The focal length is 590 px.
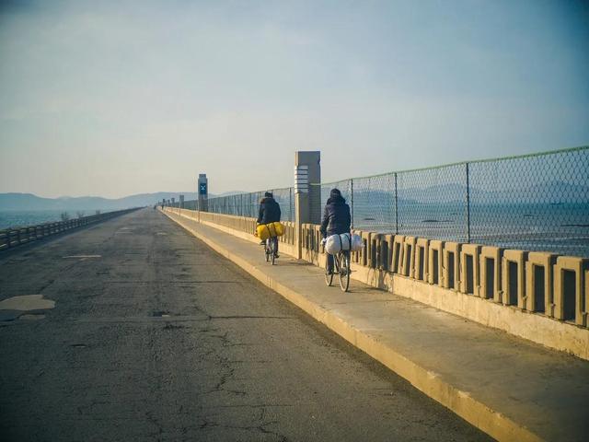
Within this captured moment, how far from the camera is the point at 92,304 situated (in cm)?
1148

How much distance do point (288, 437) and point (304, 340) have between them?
12.2 ft

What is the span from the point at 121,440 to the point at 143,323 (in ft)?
16.4

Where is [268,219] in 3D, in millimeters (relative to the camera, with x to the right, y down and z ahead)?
(-793, -42, 17922)

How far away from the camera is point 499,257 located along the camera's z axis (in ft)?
26.0

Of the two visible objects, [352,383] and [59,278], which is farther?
[59,278]

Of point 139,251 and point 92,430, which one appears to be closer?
point 92,430

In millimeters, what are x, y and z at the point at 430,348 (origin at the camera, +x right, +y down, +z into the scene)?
(1598, 1501, 6977)

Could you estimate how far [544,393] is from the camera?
5227mm

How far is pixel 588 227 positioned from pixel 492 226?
2.03 meters

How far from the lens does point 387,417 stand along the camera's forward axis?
5.23 meters

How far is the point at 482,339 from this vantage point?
742cm

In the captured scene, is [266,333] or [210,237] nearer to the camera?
[266,333]

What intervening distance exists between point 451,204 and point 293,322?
10.6 ft

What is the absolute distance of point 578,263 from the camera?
6398 millimetres

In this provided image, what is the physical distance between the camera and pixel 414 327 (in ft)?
27.0

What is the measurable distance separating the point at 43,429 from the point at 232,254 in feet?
55.0

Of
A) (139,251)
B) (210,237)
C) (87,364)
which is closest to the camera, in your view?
(87,364)

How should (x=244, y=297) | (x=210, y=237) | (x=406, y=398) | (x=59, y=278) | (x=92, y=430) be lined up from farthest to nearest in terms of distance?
(x=210, y=237) → (x=59, y=278) → (x=244, y=297) → (x=406, y=398) → (x=92, y=430)

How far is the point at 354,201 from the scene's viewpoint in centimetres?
1484

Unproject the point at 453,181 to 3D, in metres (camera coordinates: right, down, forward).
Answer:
(2.56, -0.63, 9.54)

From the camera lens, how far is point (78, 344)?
8086 mm

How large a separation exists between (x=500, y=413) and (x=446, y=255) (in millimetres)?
4760
